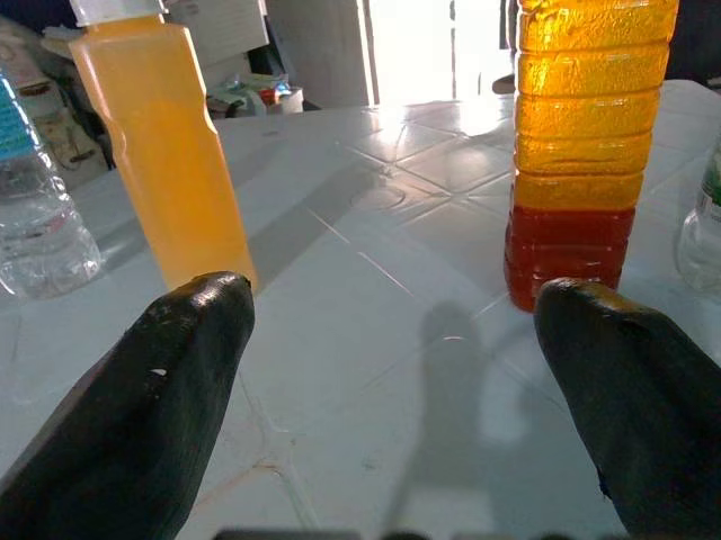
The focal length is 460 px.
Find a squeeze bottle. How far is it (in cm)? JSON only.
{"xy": [158, 146], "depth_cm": 21.6}
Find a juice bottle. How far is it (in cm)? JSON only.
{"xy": [586, 146], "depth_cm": 19.8}
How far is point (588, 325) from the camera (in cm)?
8.0
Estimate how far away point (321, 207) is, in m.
0.41
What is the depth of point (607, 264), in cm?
22.0
